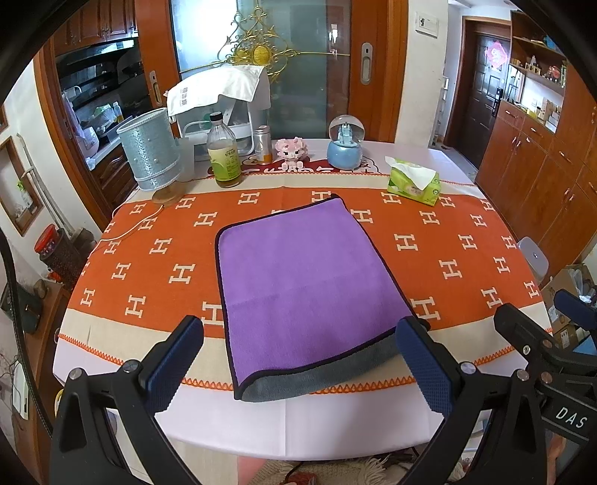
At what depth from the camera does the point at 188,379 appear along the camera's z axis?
10.79 inches

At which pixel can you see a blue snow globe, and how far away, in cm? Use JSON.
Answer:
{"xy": [344, 143], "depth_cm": 56.6}

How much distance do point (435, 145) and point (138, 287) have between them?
3495mm

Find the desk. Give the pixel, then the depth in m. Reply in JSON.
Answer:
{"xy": [298, 428], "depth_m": 0.234}

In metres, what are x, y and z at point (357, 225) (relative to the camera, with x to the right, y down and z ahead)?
(0.122, -0.054, 0.451)

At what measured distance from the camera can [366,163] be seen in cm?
63.9

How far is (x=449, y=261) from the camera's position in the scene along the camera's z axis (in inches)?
15.51

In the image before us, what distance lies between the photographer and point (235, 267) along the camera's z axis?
39.7 centimetres

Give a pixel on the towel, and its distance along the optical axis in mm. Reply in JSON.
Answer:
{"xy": [302, 283], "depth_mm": 374}

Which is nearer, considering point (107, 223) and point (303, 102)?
point (303, 102)

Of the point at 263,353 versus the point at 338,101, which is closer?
the point at 263,353

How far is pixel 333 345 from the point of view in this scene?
305 mm

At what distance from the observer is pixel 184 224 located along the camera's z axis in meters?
0.488

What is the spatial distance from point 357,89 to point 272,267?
0.692 metres

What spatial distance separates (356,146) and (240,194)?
33.9 cm

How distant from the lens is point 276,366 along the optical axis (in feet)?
0.942

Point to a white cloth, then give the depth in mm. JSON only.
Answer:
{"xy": [216, 87], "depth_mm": 484}

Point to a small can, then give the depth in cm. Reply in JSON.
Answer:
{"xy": [262, 146], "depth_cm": 60.0}

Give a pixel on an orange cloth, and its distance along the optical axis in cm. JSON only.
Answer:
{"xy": [466, 261], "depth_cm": 39.2}

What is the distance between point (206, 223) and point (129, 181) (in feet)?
4.791

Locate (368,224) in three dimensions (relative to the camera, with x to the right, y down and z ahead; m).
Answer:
(0.151, -0.059, 0.464)

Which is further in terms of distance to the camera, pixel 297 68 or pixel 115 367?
pixel 297 68

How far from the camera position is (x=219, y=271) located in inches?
15.49
